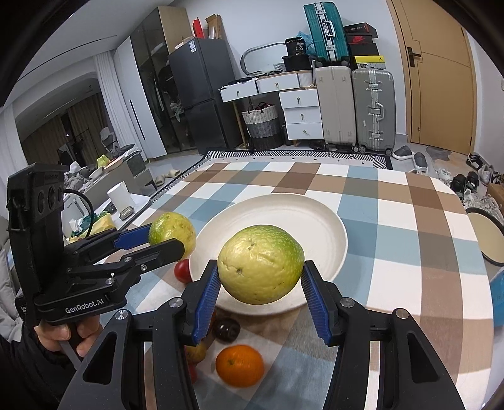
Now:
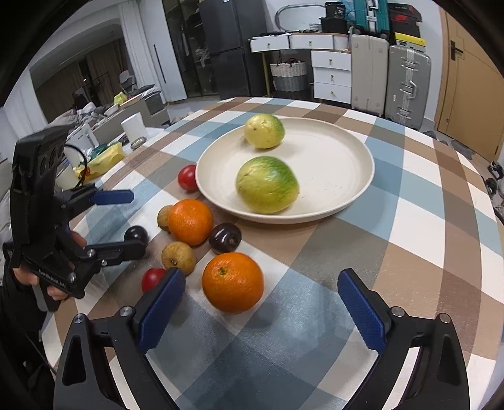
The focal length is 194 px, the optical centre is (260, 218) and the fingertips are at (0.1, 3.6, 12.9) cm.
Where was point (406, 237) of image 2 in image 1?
[382, 296]
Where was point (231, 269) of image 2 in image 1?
[238, 359]
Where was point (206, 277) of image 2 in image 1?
[218, 367]
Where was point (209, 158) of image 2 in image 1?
[200, 247]
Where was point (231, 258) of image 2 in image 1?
[235, 351]
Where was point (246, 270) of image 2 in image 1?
[248, 358]
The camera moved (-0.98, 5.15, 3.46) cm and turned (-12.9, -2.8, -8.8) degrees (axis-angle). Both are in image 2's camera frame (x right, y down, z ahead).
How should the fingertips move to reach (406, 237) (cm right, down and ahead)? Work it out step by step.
In image 1: (382, 296)
Lens distortion: too large to triangulate
Depth ~ 15.4 cm
Right of the camera ~ 14.7 cm
Down from the camera ~ 1.9 cm
From the fingertips = (right, down, depth) - fingertips = (14.7, 1.9, 15.4) - (0.1, 3.6, 12.9) = (14.6, -1.7, 2.5) cm
Between the fingers? no
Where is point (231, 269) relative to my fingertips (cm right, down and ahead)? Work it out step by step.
In image 1: (238, 359)
Lens distortion: too large to triangulate
Depth ~ 12.4 cm
Right of the camera = (x - centre x) * depth / focal length = (231 - 260) * 12.4 / 194 = -1.9 cm
Down from the camera = (y - centre y) * depth / focal length = (269 - 218) * 12.4 / 194 = 3.3 cm
From the fingertips = (right, down, depth) - fingertips = (-1.9, 3.3, 12.4) - (0.1, 3.6, 12.9) = (-2.0, -0.3, -0.5) cm
Between the fingers? maybe
